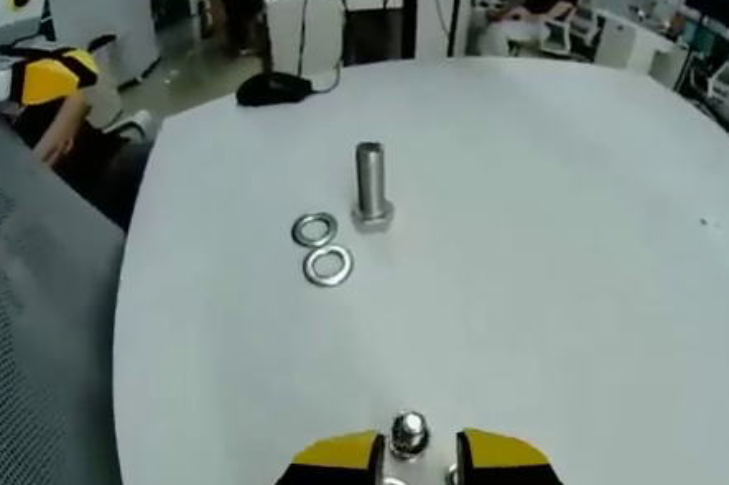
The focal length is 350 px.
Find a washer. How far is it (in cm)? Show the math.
Position in the image: (338, 250)
Edges: (303, 266), (351, 266)
Span in pixels = 351 - 303 = 48 px
True span ~ 3.5 cm
Distance = focal length * true span / span in pixels = 350 * 3.5 / 48 = 25.5 cm
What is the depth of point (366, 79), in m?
0.455
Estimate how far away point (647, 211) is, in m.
0.306
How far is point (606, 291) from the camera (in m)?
0.239
